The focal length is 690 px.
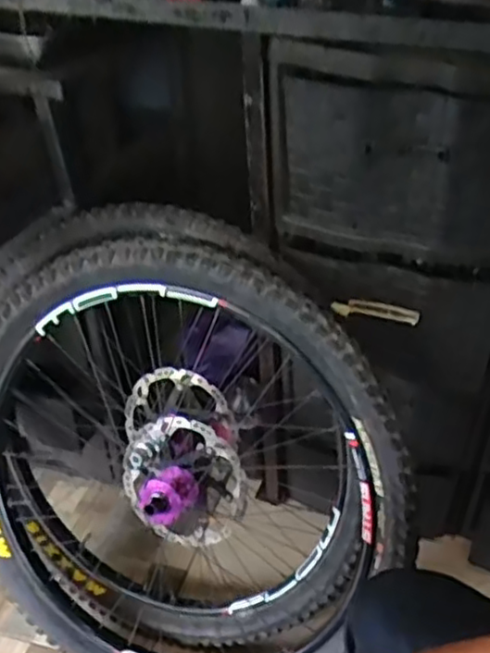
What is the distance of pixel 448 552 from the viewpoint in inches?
47.31

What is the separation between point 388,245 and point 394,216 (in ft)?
0.142

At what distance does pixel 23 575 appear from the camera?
1.062 m

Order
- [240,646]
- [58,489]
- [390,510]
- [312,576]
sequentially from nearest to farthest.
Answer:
[390,510]
[312,576]
[240,646]
[58,489]

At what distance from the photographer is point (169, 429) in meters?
1.007

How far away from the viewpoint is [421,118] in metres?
0.813

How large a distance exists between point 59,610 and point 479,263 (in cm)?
80.6

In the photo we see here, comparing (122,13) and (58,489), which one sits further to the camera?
(58,489)

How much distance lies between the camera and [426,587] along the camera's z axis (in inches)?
25.31

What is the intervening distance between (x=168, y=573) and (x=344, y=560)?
1.280ft

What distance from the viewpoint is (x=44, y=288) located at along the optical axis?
37.30 inches

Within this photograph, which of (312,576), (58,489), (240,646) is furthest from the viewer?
(58,489)

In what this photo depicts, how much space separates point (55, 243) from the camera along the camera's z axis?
3.315 feet

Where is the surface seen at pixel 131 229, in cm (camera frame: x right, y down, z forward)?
(-14.9, -12.3, 97.7)

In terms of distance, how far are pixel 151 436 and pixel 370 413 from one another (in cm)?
35.9

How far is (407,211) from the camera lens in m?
0.875

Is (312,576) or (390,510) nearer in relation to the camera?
(390,510)

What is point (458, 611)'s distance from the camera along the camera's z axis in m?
0.609

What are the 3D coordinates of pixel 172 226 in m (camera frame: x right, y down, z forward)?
(-0.091, -0.125, 0.948)

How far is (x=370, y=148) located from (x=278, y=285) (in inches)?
8.06

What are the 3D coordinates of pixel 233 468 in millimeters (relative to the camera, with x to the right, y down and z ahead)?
(-15, 208, 982)

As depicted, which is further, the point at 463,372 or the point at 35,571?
the point at 35,571

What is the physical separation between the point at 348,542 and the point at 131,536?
50.3cm
